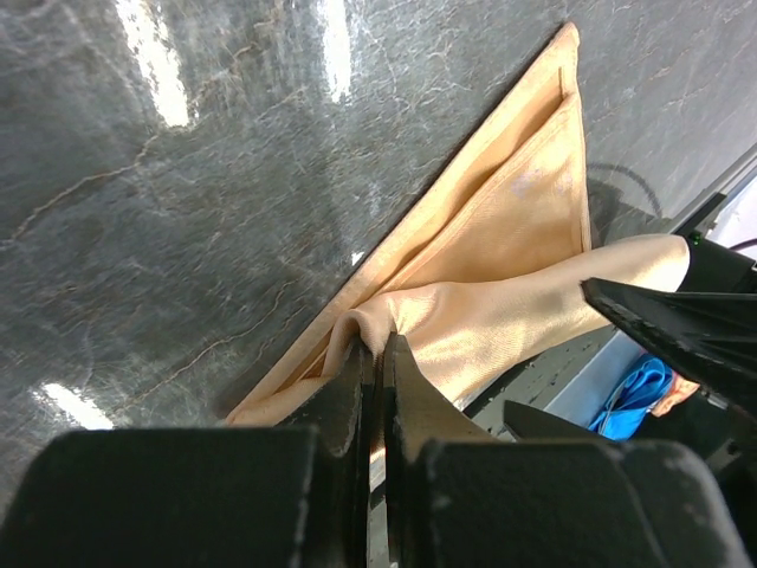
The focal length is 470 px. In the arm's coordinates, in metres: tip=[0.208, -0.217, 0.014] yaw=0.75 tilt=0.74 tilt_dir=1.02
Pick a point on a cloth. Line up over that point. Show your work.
Cloth: at (477, 275)
Where the gripper would land: (360, 327)
Offset right in the image ≈ 0.056 m
Offset up in the image ≈ -0.004 m
Image right, in the arm's axes = (cos(yaw), sin(yaw)) = (cos(0.75), sin(0.75)) = (0.732, 0.682)
Image up, in the arm's axes = (-sin(yaw), cos(yaw)) = (-0.682, 0.732)
Move = offset right × image right + offset up × image up = 0.056 × (0.732, 0.682) + (-0.004) × (-0.682, 0.732) = (0.044, 0.035) m
New position = tip + move = (0.208, -0.217) + (0.044, 0.035) = (0.252, -0.182) m
Distance to move = √(0.044² + 0.035²) = 0.056 m
Already lined up (within 0.02 m)? 0.056 ≥ 0.02, so no
